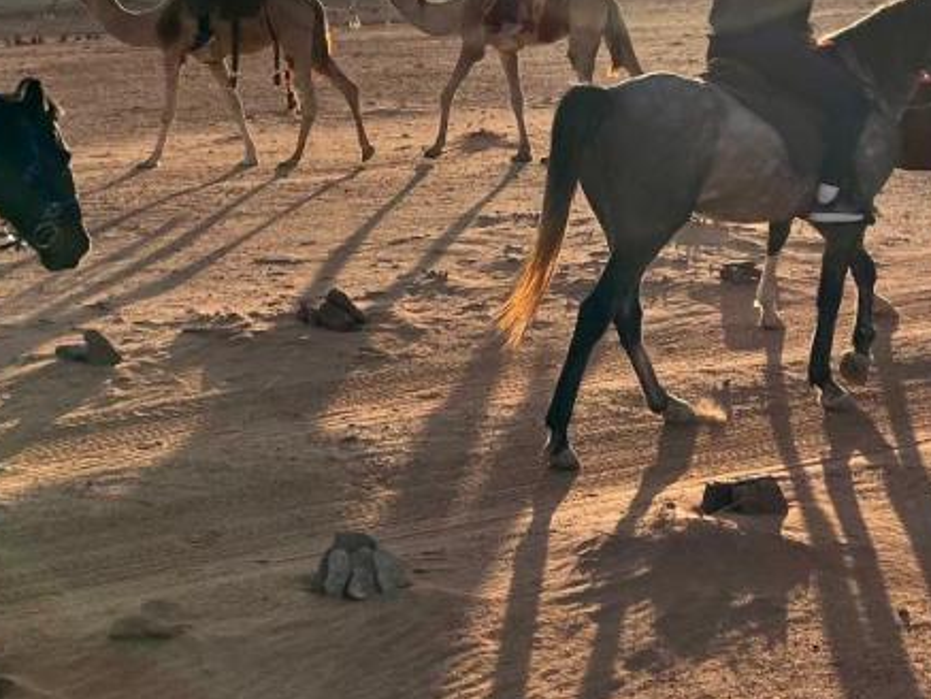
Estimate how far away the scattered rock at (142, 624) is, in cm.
585.5
